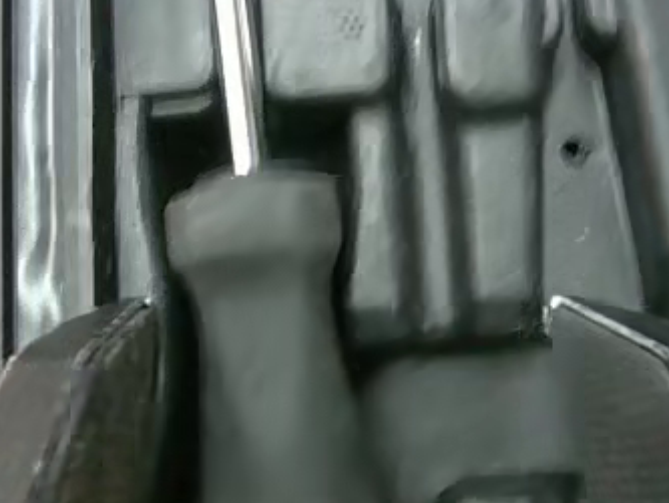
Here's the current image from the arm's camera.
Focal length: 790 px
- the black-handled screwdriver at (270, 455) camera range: 90 millimetres.
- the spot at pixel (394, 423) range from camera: 109 millimetres.
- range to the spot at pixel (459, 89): 104 millimetres.
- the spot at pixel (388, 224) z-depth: 105 millimetres.
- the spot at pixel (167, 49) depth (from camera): 110 millimetres.
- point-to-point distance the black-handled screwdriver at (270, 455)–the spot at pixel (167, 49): 57 millimetres.
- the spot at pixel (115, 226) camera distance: 106 millimetres.
